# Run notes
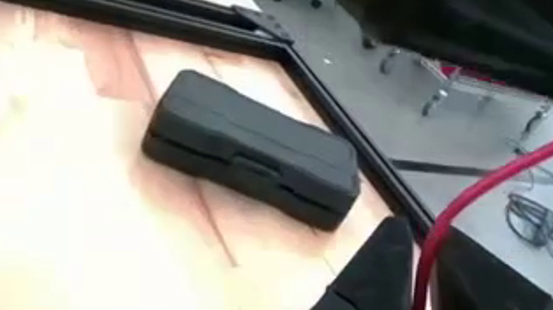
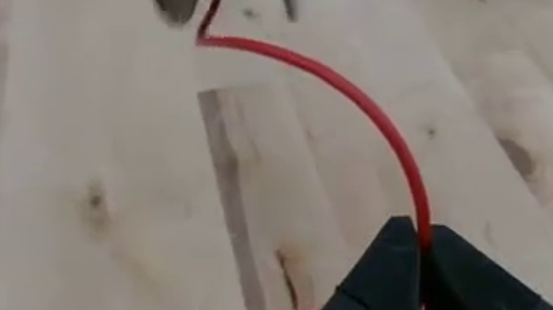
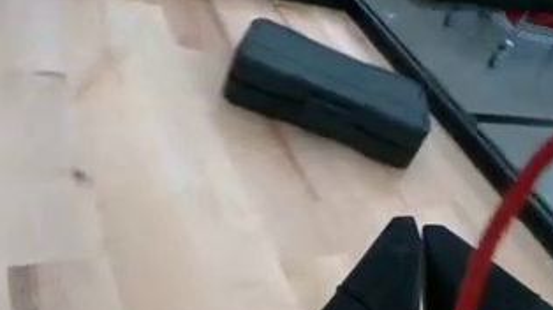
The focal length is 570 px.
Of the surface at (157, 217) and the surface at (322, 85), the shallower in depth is the surface at (157, 217).
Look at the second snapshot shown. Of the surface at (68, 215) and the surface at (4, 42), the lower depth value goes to the surface at (68, 215).
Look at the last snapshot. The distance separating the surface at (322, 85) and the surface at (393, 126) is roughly 2.4 inches.
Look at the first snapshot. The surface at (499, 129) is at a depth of 133.5 inches.
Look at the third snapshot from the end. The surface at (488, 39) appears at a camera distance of 4.2 inches.
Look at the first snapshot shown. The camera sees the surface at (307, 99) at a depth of 24.1 inches.
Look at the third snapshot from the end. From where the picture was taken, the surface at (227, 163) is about 16.4 inches away.
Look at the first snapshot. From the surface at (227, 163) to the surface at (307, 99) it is 8.5 inches.
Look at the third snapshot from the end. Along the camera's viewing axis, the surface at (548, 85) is 4.2 inches out.
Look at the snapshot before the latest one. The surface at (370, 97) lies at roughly 11.3 inches from the camera.
